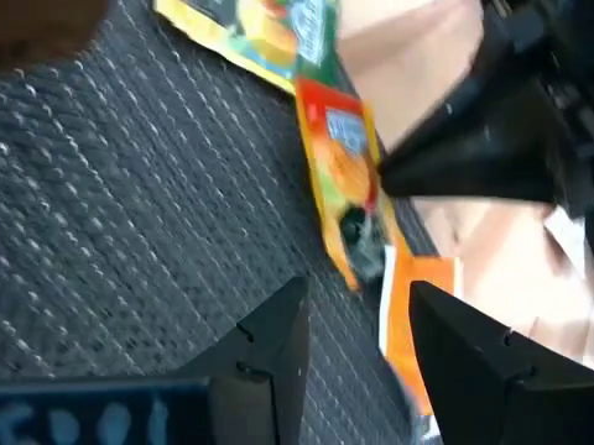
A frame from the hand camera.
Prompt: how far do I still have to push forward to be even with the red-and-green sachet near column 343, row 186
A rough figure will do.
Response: The red-and-green sachet near column 343, row 186: 0.06 metres.

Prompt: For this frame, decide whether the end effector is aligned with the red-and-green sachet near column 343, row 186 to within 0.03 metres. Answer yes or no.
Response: Yes.

